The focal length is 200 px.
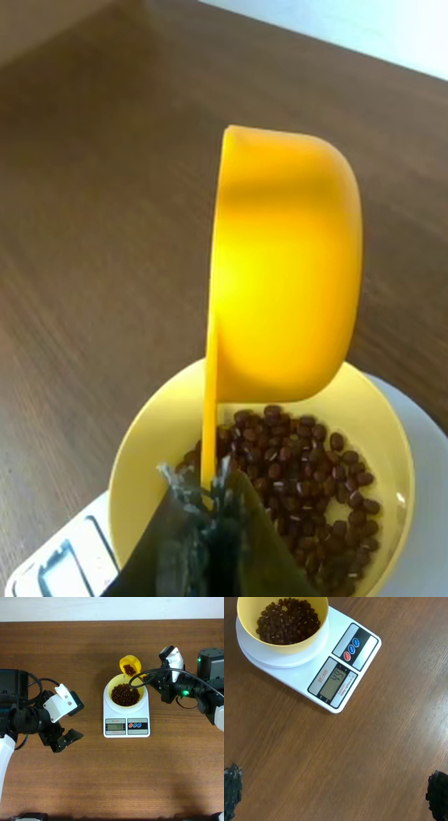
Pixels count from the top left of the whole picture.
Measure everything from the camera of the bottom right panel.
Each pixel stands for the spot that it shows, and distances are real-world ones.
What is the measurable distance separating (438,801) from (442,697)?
0.295 meters

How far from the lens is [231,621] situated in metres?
0.352

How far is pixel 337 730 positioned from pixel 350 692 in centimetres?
6.4

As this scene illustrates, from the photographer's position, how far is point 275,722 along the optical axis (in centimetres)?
32.0

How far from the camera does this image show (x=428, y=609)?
38.0 cm

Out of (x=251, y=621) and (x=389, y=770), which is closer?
(x=251, y=621)

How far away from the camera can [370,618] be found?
0.368m

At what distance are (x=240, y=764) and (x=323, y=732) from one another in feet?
0.439

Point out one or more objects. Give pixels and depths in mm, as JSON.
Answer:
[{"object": "bowl", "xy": [248, 619], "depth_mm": 279}, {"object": "scale", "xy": [338, 681], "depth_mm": 320}]

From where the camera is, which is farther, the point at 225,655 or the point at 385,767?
the point at 225,655

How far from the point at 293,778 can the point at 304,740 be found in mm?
59

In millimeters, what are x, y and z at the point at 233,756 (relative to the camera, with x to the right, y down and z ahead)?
(-155, 71, 306)

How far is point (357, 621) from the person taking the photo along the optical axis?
36.5 cm

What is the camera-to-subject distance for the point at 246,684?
330 mm

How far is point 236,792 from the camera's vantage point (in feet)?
0.303

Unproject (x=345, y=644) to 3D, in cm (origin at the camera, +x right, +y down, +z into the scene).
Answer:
(1.6, -10.5, 33.0)

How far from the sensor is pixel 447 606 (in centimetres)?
38.4

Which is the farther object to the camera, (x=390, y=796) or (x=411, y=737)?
(x=411, y=737)
